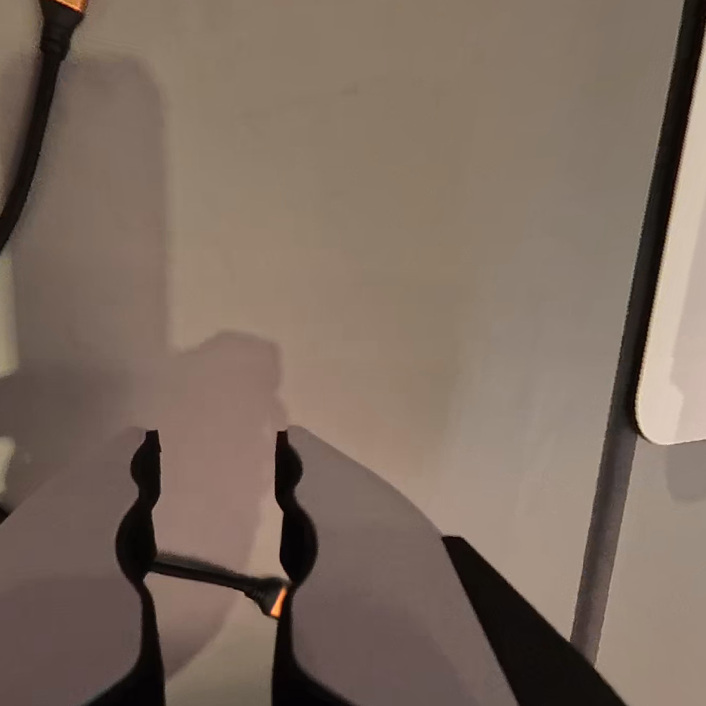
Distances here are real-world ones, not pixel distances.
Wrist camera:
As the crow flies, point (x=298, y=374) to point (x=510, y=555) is 15cm.
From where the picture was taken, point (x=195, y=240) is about 20cm away.
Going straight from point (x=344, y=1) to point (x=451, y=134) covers 6cm.
